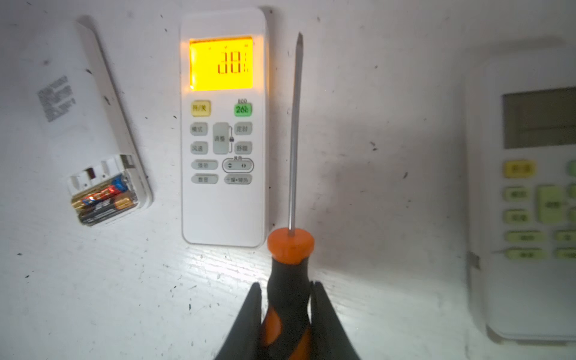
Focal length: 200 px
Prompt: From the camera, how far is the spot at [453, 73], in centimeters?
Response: Roughly 11.4 cm

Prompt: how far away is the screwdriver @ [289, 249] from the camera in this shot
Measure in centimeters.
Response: Roughly 8.3 cm

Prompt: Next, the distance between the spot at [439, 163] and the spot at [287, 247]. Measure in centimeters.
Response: Roughly 10.0 cm

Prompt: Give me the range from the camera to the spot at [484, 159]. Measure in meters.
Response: Roughly 0.100 m

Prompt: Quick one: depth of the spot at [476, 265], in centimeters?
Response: Roughly 10.8 cm

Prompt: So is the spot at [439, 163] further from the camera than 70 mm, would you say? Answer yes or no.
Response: Yes

